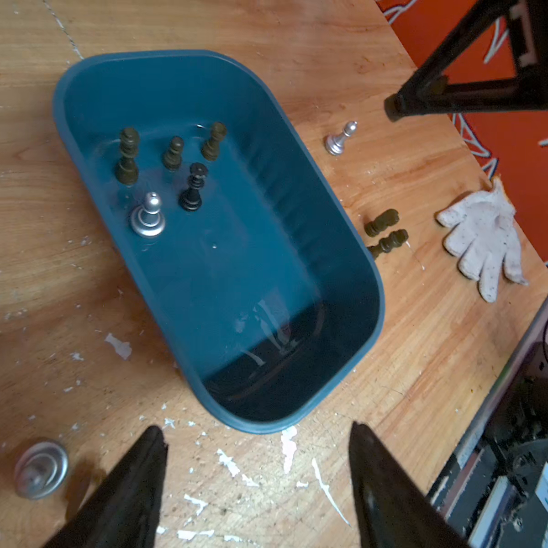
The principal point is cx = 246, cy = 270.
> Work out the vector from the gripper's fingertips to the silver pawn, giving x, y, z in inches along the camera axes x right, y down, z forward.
(4.1, -7.5, 10.5)
